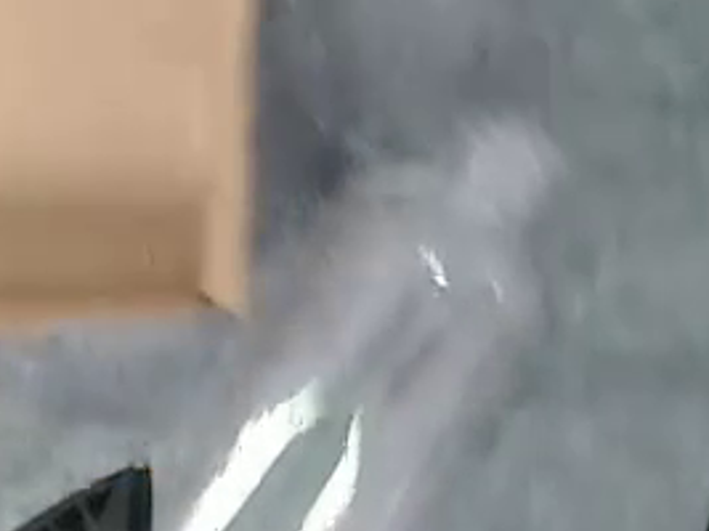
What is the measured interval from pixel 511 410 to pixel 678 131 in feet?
0.205

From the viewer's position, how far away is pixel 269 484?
0.233 metres

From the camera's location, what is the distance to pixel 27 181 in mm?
235

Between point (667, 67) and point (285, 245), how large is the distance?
0.265ft

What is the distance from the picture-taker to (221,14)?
0.761 ft

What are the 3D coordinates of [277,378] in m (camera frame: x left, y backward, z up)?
(0.015, -0.233, -0.022)

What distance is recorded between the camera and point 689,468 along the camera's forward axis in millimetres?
239

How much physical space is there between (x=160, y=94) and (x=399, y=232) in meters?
0.054

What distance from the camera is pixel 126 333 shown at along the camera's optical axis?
0.231m

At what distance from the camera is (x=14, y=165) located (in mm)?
235

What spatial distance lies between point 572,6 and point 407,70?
3.3 cm

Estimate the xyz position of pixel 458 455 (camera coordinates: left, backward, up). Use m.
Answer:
(-0.020, -0.235, -0.037)

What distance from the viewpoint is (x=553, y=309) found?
0.773 ft

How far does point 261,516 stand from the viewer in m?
0.233

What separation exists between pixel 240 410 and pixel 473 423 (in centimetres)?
4.6

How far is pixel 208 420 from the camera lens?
23.2 cm

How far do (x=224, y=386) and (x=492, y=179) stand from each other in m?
0.066

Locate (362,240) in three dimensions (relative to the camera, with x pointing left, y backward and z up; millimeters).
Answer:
(-1, -233, 5)
